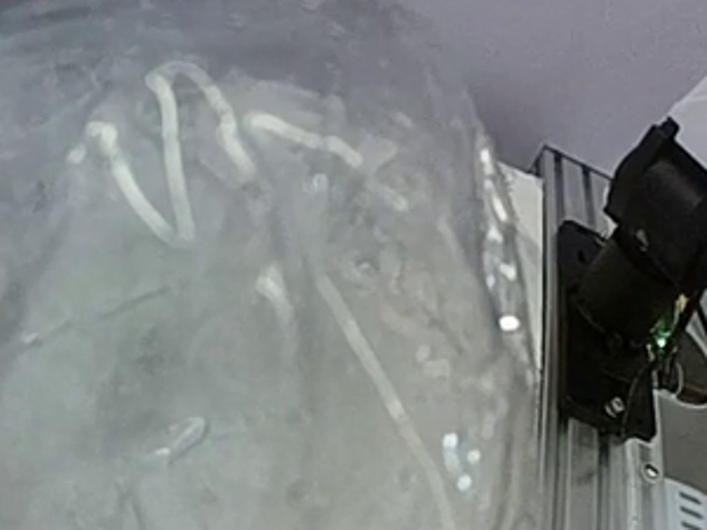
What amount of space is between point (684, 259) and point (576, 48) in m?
0.28

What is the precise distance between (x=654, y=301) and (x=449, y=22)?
30.1cm

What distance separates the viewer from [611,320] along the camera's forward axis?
50.1 centimetres

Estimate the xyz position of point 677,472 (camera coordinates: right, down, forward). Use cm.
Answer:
(20.4, 12.6, 45.7)

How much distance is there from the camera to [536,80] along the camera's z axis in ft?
2.20

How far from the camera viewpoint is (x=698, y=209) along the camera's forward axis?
0.42m

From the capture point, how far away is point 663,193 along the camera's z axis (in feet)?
1.42

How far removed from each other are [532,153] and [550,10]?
0.14 metres

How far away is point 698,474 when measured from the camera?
46.3 cm

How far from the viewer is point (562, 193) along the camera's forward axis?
0.66 meters

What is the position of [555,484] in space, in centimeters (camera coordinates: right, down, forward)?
(11.3, 11.9, 41.7)

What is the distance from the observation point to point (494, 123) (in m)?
0.70

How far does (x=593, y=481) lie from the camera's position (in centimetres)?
42.9

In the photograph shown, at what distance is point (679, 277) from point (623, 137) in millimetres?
272

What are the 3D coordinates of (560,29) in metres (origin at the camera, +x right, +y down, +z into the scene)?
(0.177, -0.197, 0.637)

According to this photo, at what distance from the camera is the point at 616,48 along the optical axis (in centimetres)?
63.7
